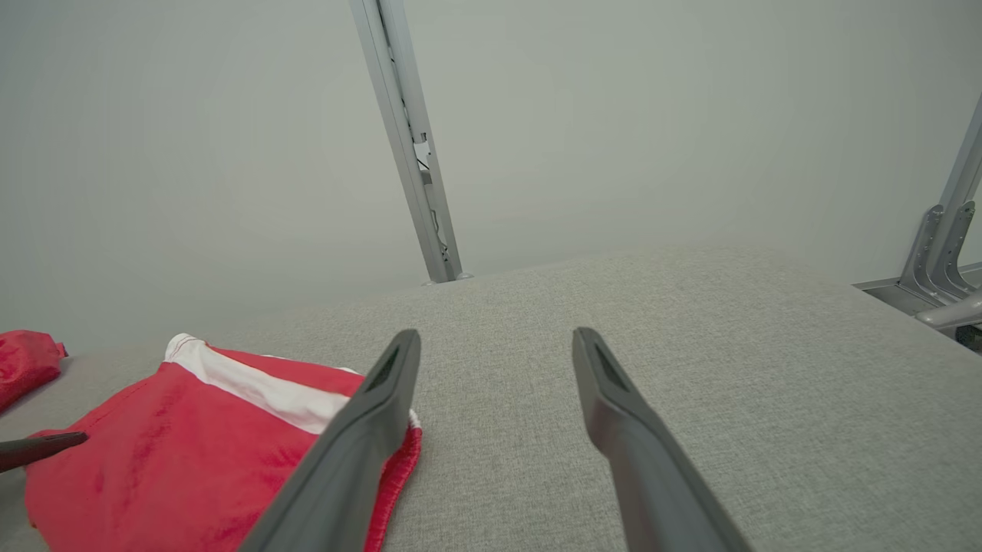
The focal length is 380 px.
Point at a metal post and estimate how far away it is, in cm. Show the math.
Pixel: (406, 139)
Edges: (390, 144), (431, 132)
Apparent size = sqrt((431 - 390)**2 + (144 - 132)**2) = 43 px
Physical size ~ 6.7 cm
Distance = focal length * physical size / apparent size = 380 * 6.7 / 43 = 59.2 cm
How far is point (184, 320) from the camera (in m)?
0.74
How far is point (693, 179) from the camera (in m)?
0.66
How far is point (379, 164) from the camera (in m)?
0.62
